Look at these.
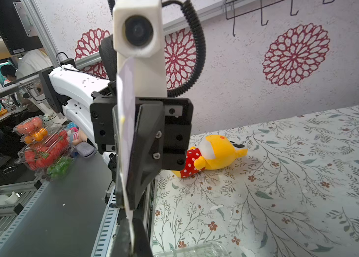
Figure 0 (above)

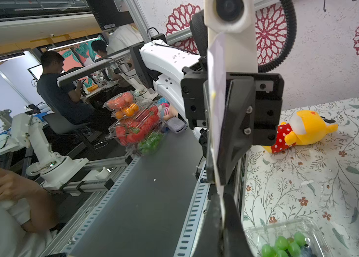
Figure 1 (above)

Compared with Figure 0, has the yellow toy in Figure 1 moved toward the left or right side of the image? right
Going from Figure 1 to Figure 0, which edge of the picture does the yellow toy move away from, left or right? right
